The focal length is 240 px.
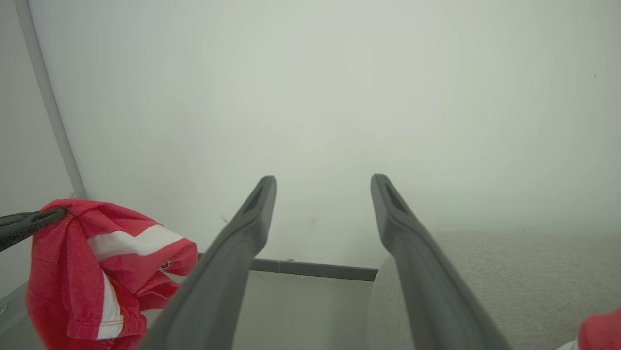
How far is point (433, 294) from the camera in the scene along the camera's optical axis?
0.06 meters

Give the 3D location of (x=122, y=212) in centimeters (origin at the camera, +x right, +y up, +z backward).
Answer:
(-23.1, -2.3, -29.1)

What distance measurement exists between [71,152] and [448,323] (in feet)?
3.51

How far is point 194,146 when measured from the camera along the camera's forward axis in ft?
2.22

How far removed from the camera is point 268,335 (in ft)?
2.01

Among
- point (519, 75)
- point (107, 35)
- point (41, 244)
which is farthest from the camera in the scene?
point (107, 35)

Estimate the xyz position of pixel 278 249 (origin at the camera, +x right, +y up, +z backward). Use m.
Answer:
(-0.103, -0.183, -0.789)

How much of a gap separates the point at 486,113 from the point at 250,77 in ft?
1.80

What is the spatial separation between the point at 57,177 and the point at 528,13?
1.27m

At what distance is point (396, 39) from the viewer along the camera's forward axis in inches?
19.29

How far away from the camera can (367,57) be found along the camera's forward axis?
51.4 cm

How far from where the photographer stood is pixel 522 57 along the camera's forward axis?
0.46 metres

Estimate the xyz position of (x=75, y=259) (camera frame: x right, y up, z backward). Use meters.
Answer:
(-0.252, -0.072, -0.248)

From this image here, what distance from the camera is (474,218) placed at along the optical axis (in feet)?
2.11

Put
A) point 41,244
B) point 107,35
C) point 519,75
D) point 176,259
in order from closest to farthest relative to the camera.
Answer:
point 41,244 → point 176,259 → point 519,75 → point 107,35

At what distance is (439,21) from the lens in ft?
1.52

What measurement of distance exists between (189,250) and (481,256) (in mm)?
395

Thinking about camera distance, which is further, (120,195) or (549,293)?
(120,195)

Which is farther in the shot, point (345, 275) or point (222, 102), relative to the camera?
point (345, 275)

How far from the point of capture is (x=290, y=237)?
76.2cm

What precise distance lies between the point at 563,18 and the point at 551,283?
0.51m

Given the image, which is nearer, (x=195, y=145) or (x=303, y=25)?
(x=303, y=25)

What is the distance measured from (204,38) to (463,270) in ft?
2.23
